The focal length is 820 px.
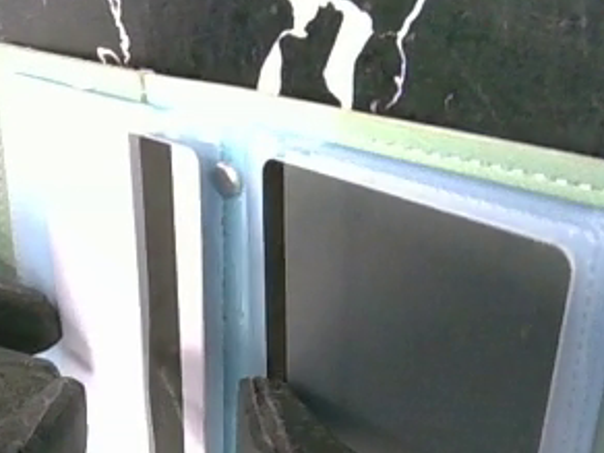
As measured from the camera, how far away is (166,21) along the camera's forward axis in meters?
0.150

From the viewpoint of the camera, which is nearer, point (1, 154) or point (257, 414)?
point (257, 414)

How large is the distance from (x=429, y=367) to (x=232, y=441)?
5.6 cm

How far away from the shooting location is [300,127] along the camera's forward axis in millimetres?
134

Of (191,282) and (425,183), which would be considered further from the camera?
(191,282)

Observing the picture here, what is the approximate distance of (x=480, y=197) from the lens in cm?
11.2

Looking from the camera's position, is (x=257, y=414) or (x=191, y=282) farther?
(x=191, y=282)

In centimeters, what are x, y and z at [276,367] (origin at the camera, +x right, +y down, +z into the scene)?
(-0.5, 2.5, 14.5)

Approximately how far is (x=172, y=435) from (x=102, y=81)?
0.074 meters

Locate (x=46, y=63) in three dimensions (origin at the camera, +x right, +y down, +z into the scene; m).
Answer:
(-0.055, -0.035, 0.173)

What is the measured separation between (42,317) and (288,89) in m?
0.086

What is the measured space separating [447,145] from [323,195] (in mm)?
21

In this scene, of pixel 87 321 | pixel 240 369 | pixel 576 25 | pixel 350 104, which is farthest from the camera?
pixel 87 321

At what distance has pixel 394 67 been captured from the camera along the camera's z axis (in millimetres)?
124

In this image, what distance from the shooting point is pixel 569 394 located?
110mm

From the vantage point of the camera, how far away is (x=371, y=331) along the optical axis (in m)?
0.129

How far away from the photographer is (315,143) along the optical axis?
0.132 meters

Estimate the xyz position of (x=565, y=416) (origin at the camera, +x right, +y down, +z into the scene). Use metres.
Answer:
(0.035, 0.025, 0.111)

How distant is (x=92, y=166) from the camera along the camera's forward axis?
0.163 meters

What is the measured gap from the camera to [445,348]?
0.395 ft

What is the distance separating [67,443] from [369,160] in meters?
0.062

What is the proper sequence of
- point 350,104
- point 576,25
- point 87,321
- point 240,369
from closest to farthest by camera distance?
point 576,25 → point 350,104 → point 240,369 → point 87,321
